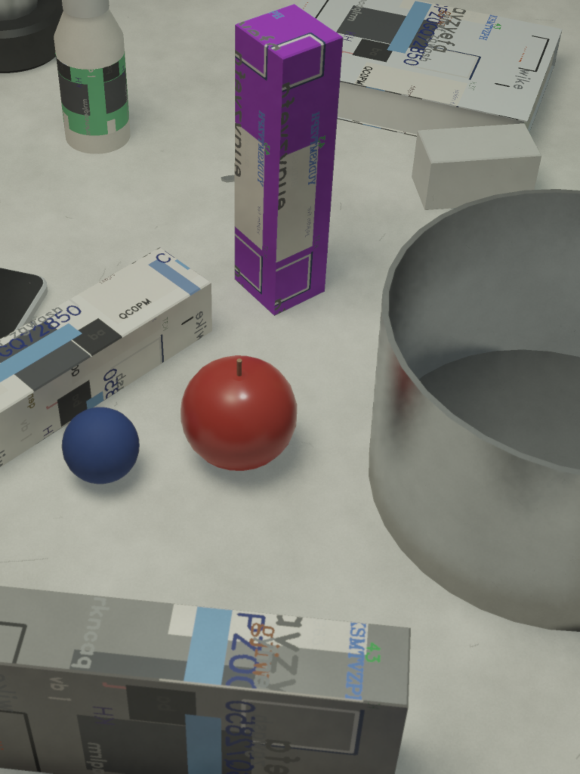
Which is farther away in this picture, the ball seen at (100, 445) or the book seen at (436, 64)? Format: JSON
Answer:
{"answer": "book"}
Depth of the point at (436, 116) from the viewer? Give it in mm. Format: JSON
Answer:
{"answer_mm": 851}
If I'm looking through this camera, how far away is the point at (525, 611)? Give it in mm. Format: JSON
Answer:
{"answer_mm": 572}
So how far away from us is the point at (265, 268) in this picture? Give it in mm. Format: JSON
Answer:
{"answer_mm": 710}
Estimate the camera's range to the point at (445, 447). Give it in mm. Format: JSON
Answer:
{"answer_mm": 528}
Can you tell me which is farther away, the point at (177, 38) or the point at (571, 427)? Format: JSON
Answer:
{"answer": "point at (177, 38)"}
